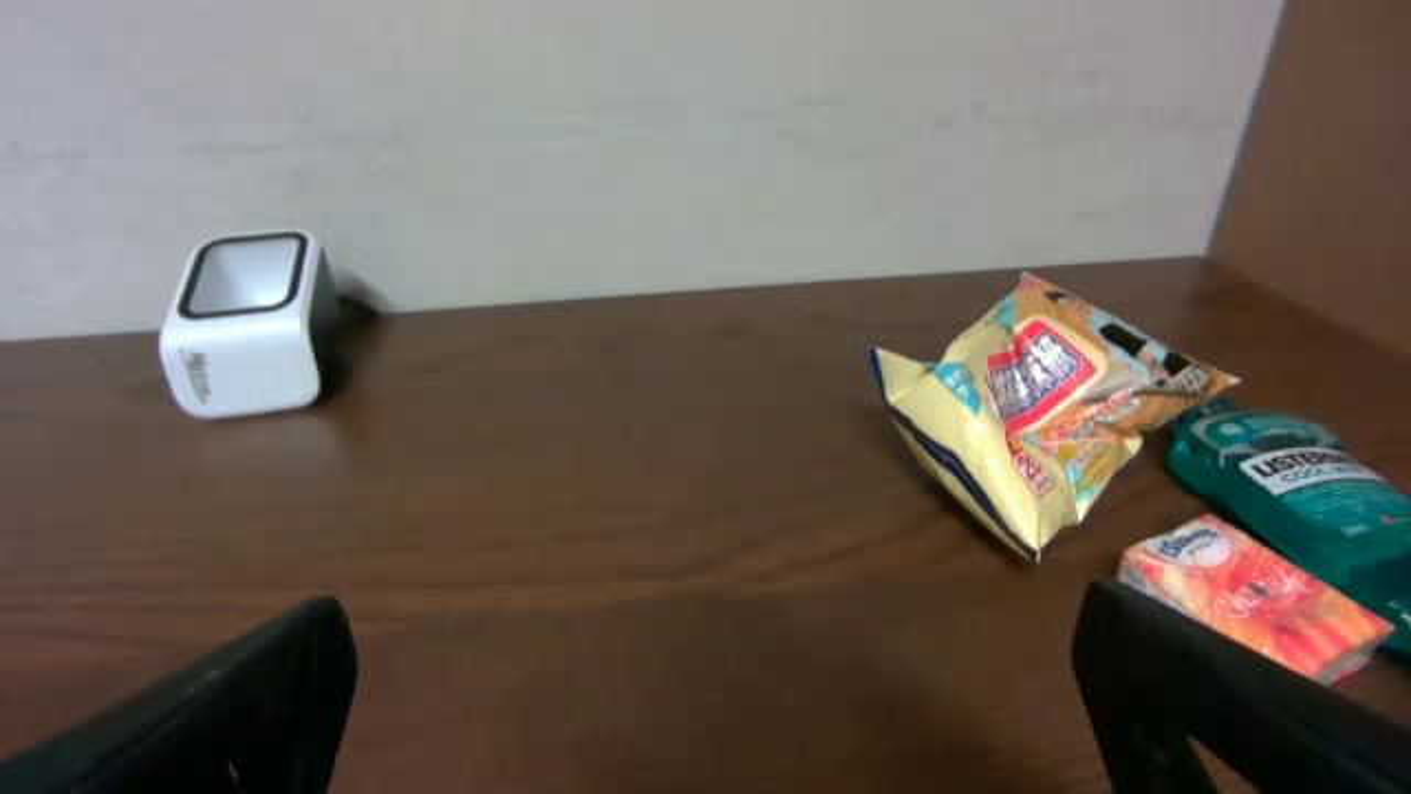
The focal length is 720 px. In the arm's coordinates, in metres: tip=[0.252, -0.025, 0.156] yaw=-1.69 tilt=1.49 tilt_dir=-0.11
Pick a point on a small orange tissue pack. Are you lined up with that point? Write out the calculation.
Small orange tissue pack: pixel (1255, 594)
Going straight down, the gripper lands: below the image
Gap right in the image ≈ 0.210 m
Gap up in the image ≈ 0.140 m
Image right, in the arm's axes = (cos(yaw), sin(yaw)) = (cos(-1.69), sin(-1.69)) = (-0.119, -0.993)
Image up, in the arm's axes = (-sin(yaw), cos(yaw)) = (0.993, -0.119)
Move = gap right × image right + gap up × image up = 0.210 × (-0.119, -0.993) + 0.140 × (0.993, -0.119) = (0.114, -0.225) m
Goal = tip + move = (0.252, -0.025) + (0.114, -0.225) = (0.366, -0.250) m
Distance to move = √(0.114² + (-0.225)²) = 0.252 m
Lined up (within 0.02 m)? 0.252 ≥ 0.02, so no
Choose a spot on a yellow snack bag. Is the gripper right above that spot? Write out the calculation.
Yellow snack bag: pixel (1037, 402)
Going straight down, the gripper lands: below the image
Gap right in the image ≈ 0.174 m
Gap up in the image ≈ 0.270 m
Image right, in the arm's axes = (cos(yaw), sin(yaw)) = (cos(-1.69), sin(-1.69)) = (-0.119, -0.993)
Image up, in the arm's axes = (-sin(yaw), cos(yaw)) = (0.993, -0.119)
Move = gap right × image right + gap up × image up = 0.174 × (-0.119, -0.993) + 0.270 × (0.993, -0.119) = (0.247, -0.205) m
Goal = tip + move = (0.252, -0.025) + (0.247, -0.205) = (0.499, -0.230) m
Distance to move = √(0.247² + (-0.205)²) = 0.321 m
Lined up (within 0.02 m)? 0.321 ≥ 0.02, so no
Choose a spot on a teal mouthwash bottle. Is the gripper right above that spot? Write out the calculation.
Teal mouthwash bottle: pixel (1301, 484)
Going straight down, the gripper lands: below the image
Gap right in the image ≈ 0.267 m
Gap up in the image ≈ 0.199 m
Image right, in the arm's axes = (cos(yaw), sin(yaw)) = (cos(-1.69), sin(-1.69)) = (-0.119, -0.993)
Image up, in the arm's axes = (-sin(yaw), cos(yaw)) = (0.993, -0.119)
Move = gap right × image right + gap up × image up = 0.267 × (-0.119, -0.993) + 0.199 × (0.993, -0.119) = (0.166, -0.289) m
Goal = tip + move = (0.252, -0.025) + (0.166, -0.289) = (0.418, -0.314) m
Distance to move = √(0.166² + (-0.289)²) = 0.333 m
Lined up (within 0.02 m)? 0.333 ≥ 0.02, so no
